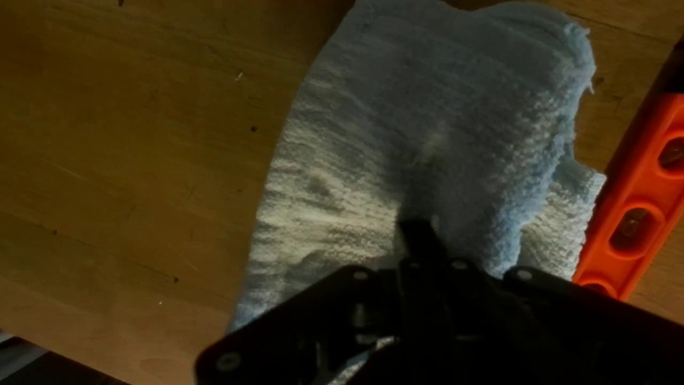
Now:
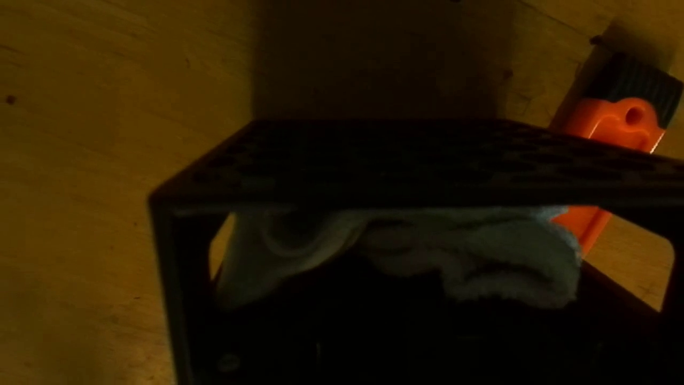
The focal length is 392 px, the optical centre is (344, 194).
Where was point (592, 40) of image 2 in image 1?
[675, 47]
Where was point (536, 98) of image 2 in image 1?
[626, 96]
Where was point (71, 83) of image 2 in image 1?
[291, 115]
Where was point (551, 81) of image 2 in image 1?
[639, 82]
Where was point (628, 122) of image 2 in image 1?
out of view
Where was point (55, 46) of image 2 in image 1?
[283, 93]
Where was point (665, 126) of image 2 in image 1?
out of view
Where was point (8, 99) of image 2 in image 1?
[256, 127]
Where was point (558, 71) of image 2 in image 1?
[645, 74]
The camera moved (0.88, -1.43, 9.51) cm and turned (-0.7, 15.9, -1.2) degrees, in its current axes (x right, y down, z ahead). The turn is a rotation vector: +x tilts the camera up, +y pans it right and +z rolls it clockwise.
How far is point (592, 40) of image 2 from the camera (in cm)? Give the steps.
In image 1: (675, 47)
Lens distortion: small
Without the rotation = (675, 47) rotated by (0.7, -15.9, 1.2) degrees = (524, 71)
Shift in x = 524 − 592 = -68 px
Pixels from centre = 524 − 344 = 180 px
Depth = (focal length × move right − pixels from centre × move ahead) ÷ shift = (392 × 0.88 − 180 × 9.51) ÷ (-68) = (344.96 − 1711.8) ÷ (-68) = -1366.84 ÷ (-68) = 20.1 cm
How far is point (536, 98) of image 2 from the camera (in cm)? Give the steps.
In image 1: (626, 96)
Lens distortion: small
Without the rotation = (626, 96) rotated by (0.7, -15.9, 1.2) degrees = (488, 109)
Shift in x = 488 − 536 = -48 px
Pixels from centre = 488 − 344 = 144 px
Depth = (focal length × move right − pixels from centre × move ahead) ÷ shift = (392 × 0.88 − 144 × 9.51) ÷ (-48) = (344.96 − 1369.44) ÷ (-48) = -1024.48 ÷ (-48) = 21.3 cm
